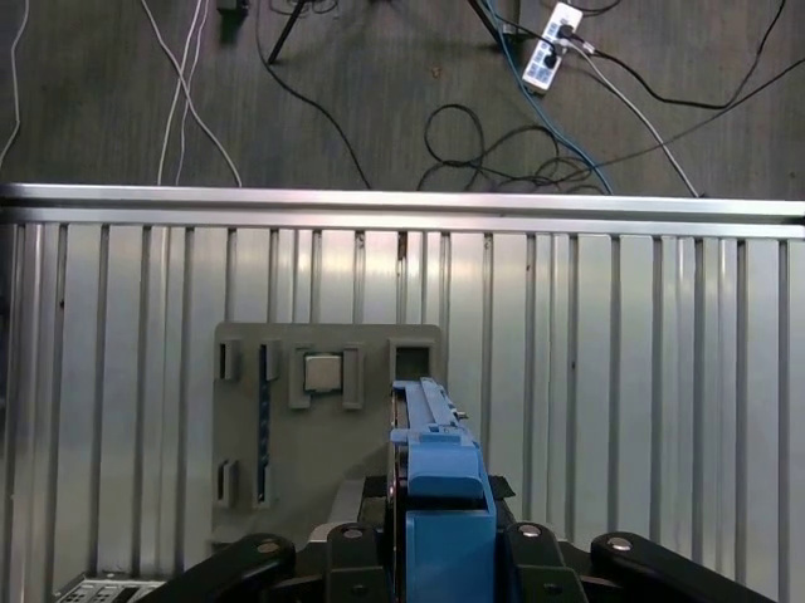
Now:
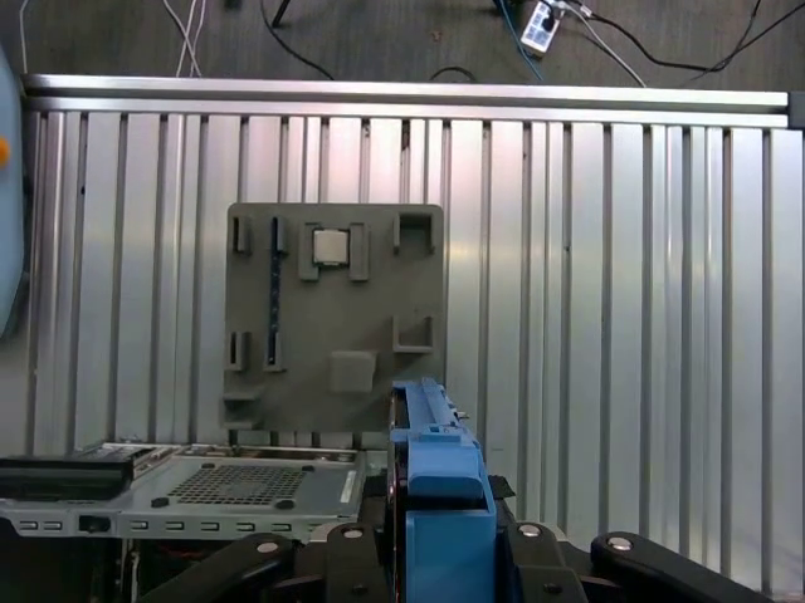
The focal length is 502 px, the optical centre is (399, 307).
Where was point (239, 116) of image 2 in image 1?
[226, 227]
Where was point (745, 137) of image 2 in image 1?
[760, 248]
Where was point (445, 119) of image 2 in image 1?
[444, 231]
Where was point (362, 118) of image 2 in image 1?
[356, 230]
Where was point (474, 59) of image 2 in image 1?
[475, 96]
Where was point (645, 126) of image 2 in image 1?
[656, 237]
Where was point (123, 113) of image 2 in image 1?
[104, 224]
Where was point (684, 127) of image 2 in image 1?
[697, 238]
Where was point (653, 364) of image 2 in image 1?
[663, 490]
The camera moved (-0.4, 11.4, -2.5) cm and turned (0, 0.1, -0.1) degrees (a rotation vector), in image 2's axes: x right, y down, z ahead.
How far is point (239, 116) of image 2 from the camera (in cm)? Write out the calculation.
Same point in image 1: (226, 227)
Lens distortion: small
With the camera's turn undone = (226, 227) rotated by (0, -0.1, 0.1) degrees = (225, 227)
Disparity in y = 227 - 116 = 111 px
Pixels from centre = 227 - 307 = -80 px
Depth = (focal length * move down - pixels from centre * move ahead) / disparity = (502 * 11.4 - (-80) * (-2.5)) / 111 = (5722.8 - 200) / 111 = 5522.8 / 111 = 49.8 cm
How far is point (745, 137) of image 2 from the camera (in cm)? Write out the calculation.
Same point in image 1: (760, 248)
Lens distortion: small
With the camera's turn undone = (760, 248) rotated by (0, -0.1, 0.1) degrees = (759, 249)
Disparity in y = 249 - 137 = 112 px
Pixels from centre = 249 - 307 = -58 px
Depth = (focal length * move down - pixels from centre * move ahead) / disparity = (502 * 11.4 - (-58) * (-2.5)) / 112 = (5722.8 - 145) / 112 = 5577.8 / 112 = 49.8 cm
